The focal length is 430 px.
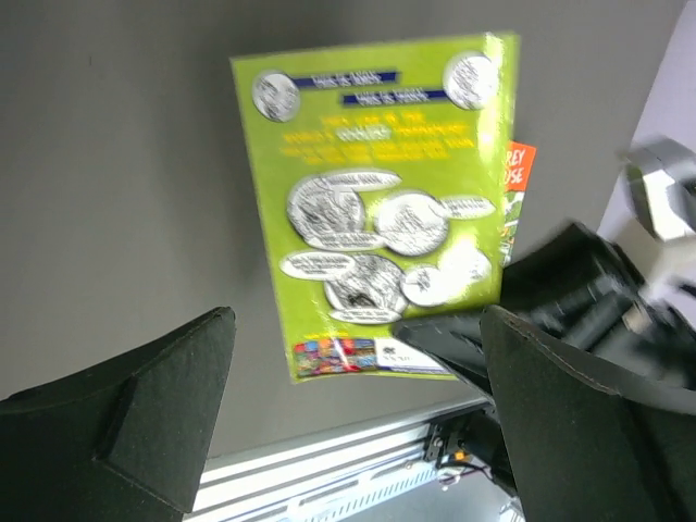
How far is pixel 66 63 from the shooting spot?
0.759 feet

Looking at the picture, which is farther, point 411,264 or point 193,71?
point 193,71

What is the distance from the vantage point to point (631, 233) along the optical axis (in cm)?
23.1

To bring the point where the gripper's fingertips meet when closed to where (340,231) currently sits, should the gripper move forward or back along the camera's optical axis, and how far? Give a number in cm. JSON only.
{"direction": "forward", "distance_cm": 8.1}

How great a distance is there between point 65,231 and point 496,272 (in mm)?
256

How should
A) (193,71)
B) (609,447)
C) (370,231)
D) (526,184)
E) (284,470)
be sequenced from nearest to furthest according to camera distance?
1. (609,447)
2. (370,231)
3. (193,71)
4. (284,470)
5. (526,184)

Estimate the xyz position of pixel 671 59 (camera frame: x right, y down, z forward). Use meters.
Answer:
(0.535, -0.341, 0.708)

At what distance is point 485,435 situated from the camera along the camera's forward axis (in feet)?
2.015

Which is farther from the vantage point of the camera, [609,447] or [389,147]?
[389,147]

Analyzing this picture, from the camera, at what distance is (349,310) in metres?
0.255

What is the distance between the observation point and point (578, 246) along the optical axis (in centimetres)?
24.4

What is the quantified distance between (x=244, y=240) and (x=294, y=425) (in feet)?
0.694

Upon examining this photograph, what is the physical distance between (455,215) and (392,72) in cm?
7.6

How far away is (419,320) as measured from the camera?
250mm

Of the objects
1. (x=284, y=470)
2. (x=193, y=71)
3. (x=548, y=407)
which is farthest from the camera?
(x=284, y=470)

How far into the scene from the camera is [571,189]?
0.626 metres

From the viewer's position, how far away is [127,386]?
0.084 meters

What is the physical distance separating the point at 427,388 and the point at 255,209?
1.179 ft

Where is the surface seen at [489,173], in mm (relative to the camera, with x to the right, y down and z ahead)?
(67, -43, 208)

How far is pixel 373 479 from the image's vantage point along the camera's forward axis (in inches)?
21.70

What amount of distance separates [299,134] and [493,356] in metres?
0.137

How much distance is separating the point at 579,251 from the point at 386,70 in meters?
0.150

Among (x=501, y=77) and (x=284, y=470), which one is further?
(x=284, y=470)

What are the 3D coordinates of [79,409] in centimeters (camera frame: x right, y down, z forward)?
(-4.5, 2.4, 6.9)

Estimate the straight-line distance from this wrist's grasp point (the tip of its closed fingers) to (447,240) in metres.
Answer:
0.095

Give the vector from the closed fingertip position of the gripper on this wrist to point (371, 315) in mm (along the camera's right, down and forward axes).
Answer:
(10, 13, 105)

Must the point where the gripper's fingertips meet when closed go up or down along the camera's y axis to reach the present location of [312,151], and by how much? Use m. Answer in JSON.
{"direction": "up", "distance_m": 0.074}
